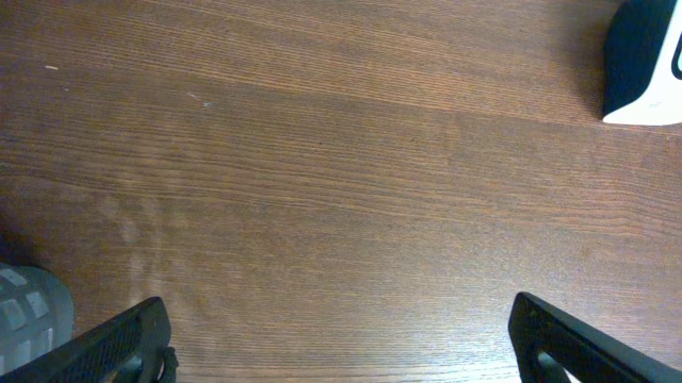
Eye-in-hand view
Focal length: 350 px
The white barcode scanner seen at x=643, y=100: how do the jaws need to move on all three axes to get there? A rough figure will do.
Estimate: 10 inches right, 1 inch up and 9 inches forward.
